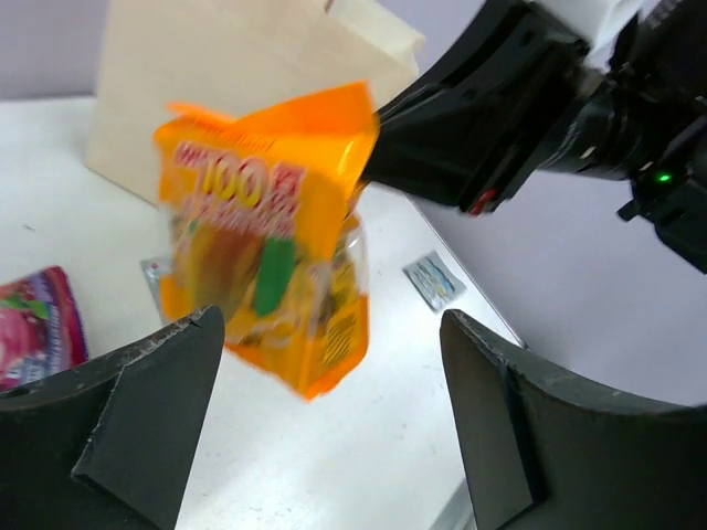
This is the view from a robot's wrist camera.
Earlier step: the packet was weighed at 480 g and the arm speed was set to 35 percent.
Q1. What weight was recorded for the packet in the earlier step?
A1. The recorded weight was 480 g.

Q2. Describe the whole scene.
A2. A black robot gripper reaches in from the upper right and holds an orange packet above a white table. A purple and magenta packet lies at the left, a small silvery sachet lies to the right, and a beige paper bag is at the back. Two dark gripper fingers show at the bottom corners.

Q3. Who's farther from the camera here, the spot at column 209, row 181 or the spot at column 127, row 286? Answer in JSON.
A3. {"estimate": "spot at column 127, row 286"}

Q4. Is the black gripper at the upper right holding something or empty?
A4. It is holding a packet by its upper edge.

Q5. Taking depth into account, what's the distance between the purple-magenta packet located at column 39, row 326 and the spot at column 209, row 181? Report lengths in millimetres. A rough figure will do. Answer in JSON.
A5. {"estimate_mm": 280}

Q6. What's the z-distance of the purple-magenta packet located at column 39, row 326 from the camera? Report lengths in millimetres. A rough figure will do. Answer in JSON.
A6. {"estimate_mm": 375}

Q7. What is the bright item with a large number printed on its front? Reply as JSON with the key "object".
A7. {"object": "orange packet"}

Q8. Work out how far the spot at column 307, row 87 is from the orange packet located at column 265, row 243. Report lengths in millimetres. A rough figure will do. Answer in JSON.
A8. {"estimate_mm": 238}

